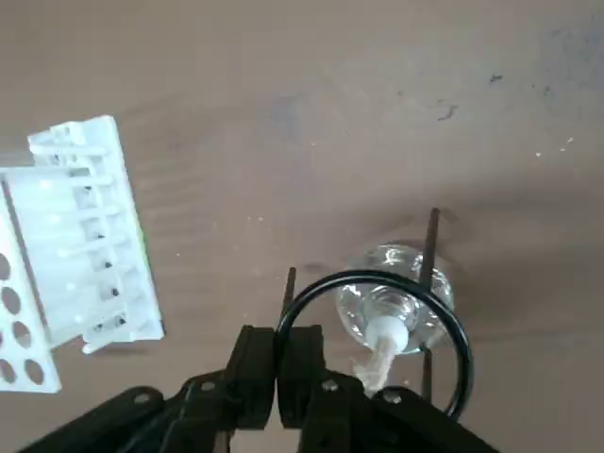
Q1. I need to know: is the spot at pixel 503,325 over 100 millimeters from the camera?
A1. Yep

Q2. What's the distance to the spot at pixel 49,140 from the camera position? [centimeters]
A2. 35.4 centimeters

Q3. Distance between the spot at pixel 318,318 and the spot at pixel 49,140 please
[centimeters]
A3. 31.1 centimeters

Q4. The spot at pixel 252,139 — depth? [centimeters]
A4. 30.0 centimeters

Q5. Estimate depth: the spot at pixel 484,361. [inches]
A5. 11.0 inches

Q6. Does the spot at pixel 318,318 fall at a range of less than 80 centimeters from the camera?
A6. Yep

